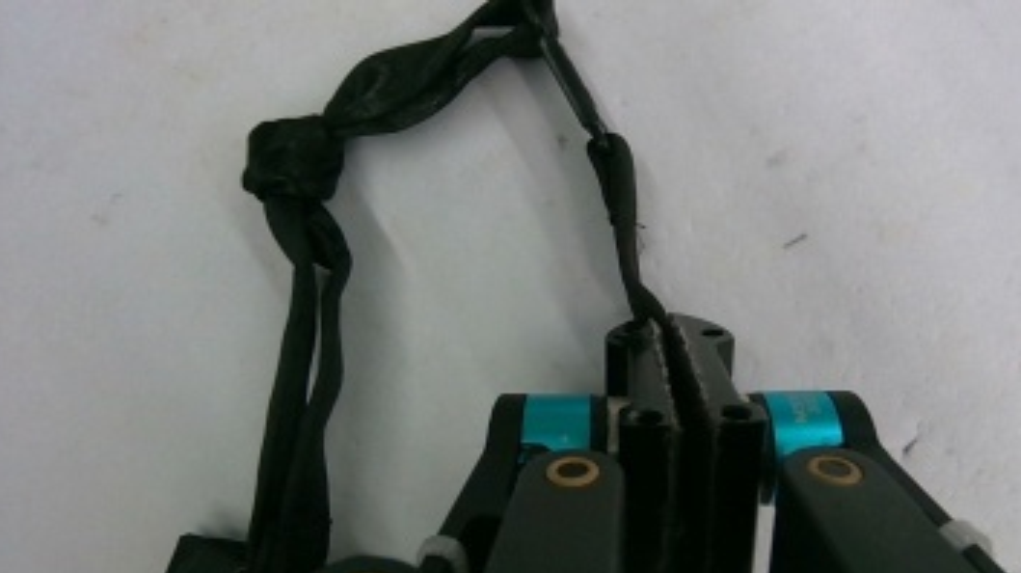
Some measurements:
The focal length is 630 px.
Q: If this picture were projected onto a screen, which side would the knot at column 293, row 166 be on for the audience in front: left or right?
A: left
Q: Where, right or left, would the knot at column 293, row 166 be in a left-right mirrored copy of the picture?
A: right
